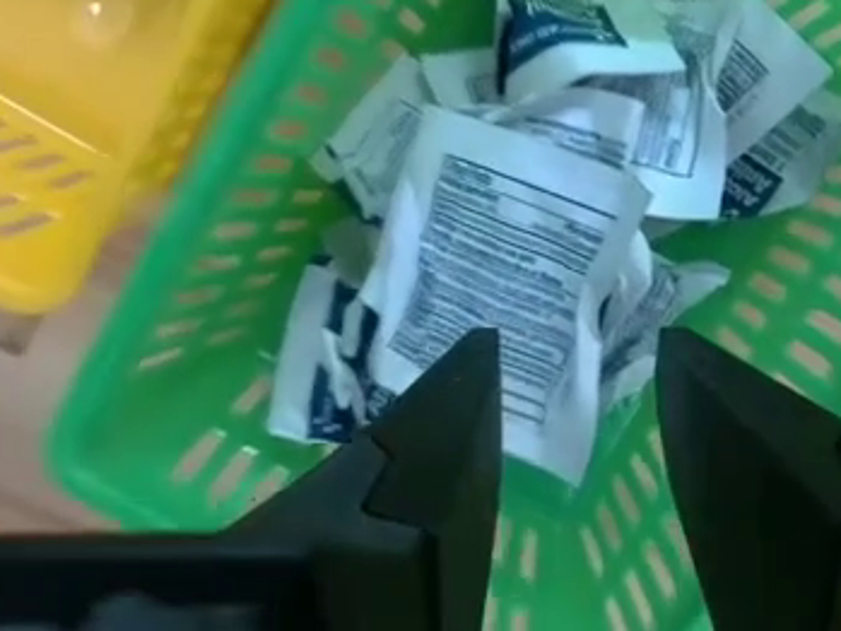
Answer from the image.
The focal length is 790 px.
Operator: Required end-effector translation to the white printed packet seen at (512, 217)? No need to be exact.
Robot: 12 mm to the left; 12 mm up; 32 mm forward
